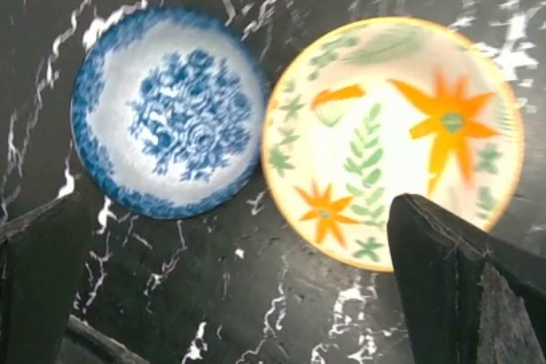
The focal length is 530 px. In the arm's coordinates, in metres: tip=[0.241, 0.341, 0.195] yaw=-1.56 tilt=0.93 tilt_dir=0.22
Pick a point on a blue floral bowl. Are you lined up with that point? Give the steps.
Blue floral bowl: at (170, 91)
Spot straight below the gripper: (312, 181)
Offset right in the picture ≈ -0.095 m
Offset up in the picture ≈ 0.054 m
Picture right, in the arm's axes = (cos(yaw), sin(yaw)) = (cos(-1.56), sin(-1.56)) = (0.011, -1.000)
Picture up, in the arm's axes = (-sin(yaw), cos(yaw)) = (1.000, 0.011)
Move = offset right * picture right + offset up * picture up = -0.095 * (0.011, -1.000) + 0.054 * (1.000, 0.011) = (0.053, 0.096) m
New position = tip + move = (0.241, 0.341) + (0.053, 0.096) = (0.294, 0.437) m
Length of the move = sqrt(0.053^2 + 0.096^2) = 0.110 m
Lined up (within 0.02 m)? 0.110 >= 0.02, so no
